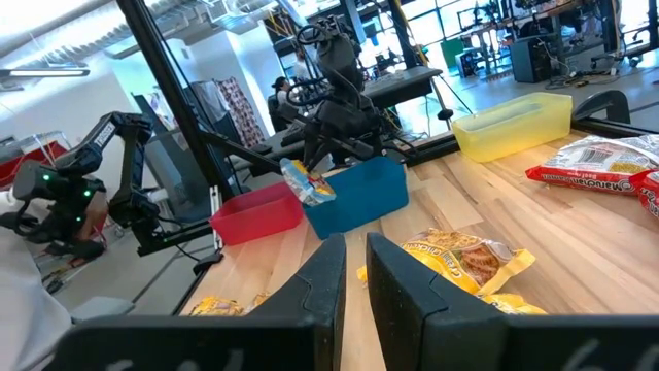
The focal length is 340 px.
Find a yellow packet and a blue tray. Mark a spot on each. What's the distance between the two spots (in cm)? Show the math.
Yellow packet: at (472, 261), depth ≈ 31.8 cm
Blue tray: at (369, 186), depth ≈ 54.4 cm
Difference in the image plane ≈ 10.2 cm
Depth difference = 54.4 - 31.8 = 22.6 cm
Distance = √(difference in the image plane² + depth difference²) = √(10.2² + 22.6²) = 24.8 cm
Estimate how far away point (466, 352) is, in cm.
4.8
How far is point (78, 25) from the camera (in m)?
3.831
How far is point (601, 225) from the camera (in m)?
0.360
